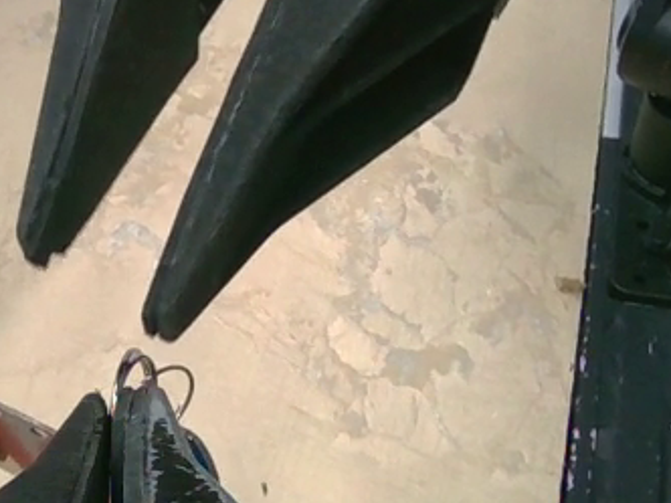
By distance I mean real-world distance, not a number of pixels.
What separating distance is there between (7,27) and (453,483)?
0.542 metres

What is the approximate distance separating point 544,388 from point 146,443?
1.313 ft

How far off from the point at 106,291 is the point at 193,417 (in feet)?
0.359

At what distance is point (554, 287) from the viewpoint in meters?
0.529

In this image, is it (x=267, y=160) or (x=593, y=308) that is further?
(x=593, y=308)

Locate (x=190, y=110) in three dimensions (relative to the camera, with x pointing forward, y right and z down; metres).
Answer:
(0.642, -0.109, -0.106)

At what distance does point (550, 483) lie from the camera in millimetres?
453

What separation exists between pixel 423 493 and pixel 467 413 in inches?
2.07

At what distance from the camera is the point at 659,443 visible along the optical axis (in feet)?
1.510

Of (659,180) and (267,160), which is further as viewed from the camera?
(659,180)

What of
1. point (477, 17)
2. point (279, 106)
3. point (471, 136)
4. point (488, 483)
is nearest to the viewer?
point (279, 106)

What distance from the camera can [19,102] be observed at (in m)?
0.662

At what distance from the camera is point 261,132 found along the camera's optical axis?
124 mm

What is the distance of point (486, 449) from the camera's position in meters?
0.465

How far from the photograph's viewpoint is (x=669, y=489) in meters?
0.445

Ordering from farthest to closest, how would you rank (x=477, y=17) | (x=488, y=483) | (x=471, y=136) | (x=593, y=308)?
1. (x=471, y=136)
2. (x=593, y=308)
3. (x=488, y=483)
4. (x=477, y=17)

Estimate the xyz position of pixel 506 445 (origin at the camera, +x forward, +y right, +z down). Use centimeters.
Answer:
(46.6, 8.4, 9.9)

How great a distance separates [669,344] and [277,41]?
0.422 m

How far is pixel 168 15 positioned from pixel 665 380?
406mm

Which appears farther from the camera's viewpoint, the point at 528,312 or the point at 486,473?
the point at 528,312

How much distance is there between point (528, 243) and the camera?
1.804 ft

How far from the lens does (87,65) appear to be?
127 mm

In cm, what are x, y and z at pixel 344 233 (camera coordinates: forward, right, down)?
(56.0, 0.3, -1.1)
